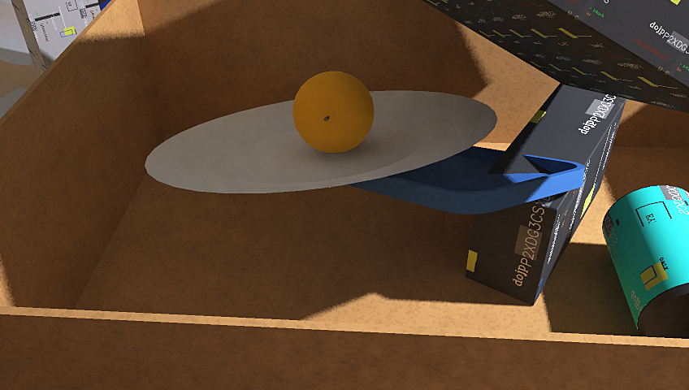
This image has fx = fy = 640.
<question>Determine whether the plate at (287, 160) is located at a distance greater than 26 cm from the camera. (yes/no)</question>
<answer>yes</answer>
<question>Depth of pixel (112, 23) from the viewer (cm)? Digits only.</question>
<answer>55</answer>
<question>Which is closer to the camera if you compare pixel (449, 91) and the box at (550, 223)?</question>
<answer>box at (550, 223)</answer>
<question>Along the viewing direction, how far away is pixel (164, 98) (cm)? Digits only.</question>
<answer>67</answer>
<question>Work out which of pixel (578, 10) and pixel (414, 16) is closer to the camera.</question>
<answer>pixel (578, 10)</answer>
<question>Give the depth of pixel (558, 369) relative to the camera. Use cm. Digits only.</question>
<answer>27</answer>
